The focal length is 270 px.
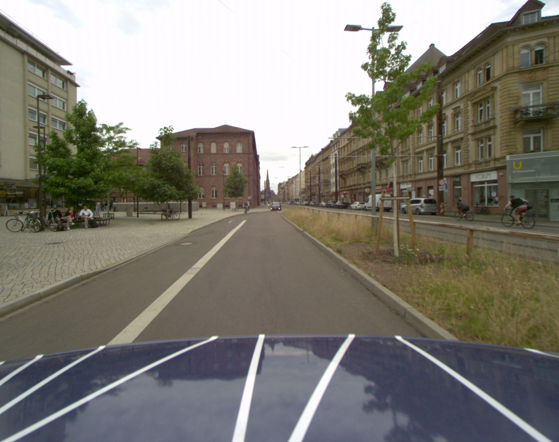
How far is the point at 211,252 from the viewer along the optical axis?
874 cm

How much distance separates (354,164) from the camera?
61.1 m

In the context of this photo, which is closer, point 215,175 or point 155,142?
point 155,142

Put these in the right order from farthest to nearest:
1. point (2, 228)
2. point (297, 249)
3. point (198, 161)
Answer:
1. point (198, 161)
2. point (2, 228)
3. point (297, 249)

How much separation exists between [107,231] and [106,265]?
9223 millimetres

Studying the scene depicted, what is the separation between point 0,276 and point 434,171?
37.8 m

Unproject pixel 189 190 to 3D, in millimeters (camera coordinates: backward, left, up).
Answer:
(-21801, 7682, 2573)

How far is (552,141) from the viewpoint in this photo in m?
22.3

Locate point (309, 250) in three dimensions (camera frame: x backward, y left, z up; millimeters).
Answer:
(-8967, -942, -941)

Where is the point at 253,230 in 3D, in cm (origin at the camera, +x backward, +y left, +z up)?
(-1536, 158, -52)

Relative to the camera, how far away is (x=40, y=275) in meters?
5.88

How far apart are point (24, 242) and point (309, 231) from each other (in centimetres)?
1222

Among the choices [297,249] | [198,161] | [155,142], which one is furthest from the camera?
[198,161]

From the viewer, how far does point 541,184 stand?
18.2m

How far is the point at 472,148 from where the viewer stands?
89.0 feet

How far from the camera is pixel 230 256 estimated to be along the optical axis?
27.0ft

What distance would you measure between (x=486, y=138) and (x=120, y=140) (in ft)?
109

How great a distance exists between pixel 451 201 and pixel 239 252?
29.6m

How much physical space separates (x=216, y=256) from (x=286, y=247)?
8.51 ft

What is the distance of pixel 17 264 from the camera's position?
6.96 meters

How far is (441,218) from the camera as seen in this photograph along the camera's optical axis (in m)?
24.3

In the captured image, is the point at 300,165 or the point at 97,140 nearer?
the point at 97,140
